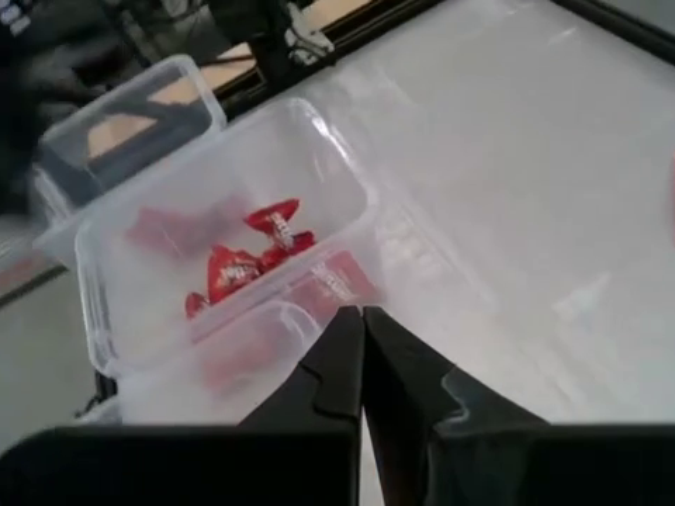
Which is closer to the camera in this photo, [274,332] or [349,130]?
[274,332]

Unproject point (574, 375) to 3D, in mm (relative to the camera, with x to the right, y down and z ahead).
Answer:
(195, 101, 378)

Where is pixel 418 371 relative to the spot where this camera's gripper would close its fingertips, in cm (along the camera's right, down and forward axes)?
(0.6, 0.0, -3.7)

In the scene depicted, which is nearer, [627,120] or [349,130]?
[627,120]

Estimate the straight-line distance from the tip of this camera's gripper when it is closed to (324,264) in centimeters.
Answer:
21.4

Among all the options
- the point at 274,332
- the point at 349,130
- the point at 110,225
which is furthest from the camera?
the point at 349,130

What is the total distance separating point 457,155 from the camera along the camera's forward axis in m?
0.54

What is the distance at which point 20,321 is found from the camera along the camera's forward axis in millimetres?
605

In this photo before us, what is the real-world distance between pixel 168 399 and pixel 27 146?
32.1cm

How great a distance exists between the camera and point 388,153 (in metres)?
0.57

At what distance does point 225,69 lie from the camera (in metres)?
0.78

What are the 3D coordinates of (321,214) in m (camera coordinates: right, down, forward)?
(-0.020, -0.046, 0.547)

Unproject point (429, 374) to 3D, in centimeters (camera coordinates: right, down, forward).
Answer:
(1.4, 1.9, 7.1)

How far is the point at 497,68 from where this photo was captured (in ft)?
1.97

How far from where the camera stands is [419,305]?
450 millimetres

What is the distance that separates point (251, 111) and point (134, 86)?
18.1cm

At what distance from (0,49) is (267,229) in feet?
0.94

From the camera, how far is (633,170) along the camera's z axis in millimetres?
463

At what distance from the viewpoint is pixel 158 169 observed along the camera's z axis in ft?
1.39

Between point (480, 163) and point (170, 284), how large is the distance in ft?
1.30

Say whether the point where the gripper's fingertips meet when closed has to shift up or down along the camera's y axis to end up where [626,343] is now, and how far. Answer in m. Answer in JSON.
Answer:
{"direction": "down", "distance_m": 0.056}

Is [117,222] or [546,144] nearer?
[117,222]

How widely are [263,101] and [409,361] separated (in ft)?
2.30

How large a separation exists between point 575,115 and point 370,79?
11.08 inches

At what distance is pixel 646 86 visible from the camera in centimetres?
51.4

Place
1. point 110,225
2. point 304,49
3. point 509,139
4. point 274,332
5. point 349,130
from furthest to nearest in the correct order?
point 304,49 → point 349,130 → point 509,139 → point 274,332 → point 110,225

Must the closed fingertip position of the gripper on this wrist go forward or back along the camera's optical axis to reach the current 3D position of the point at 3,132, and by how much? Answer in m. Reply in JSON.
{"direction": "forward", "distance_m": 0.115}
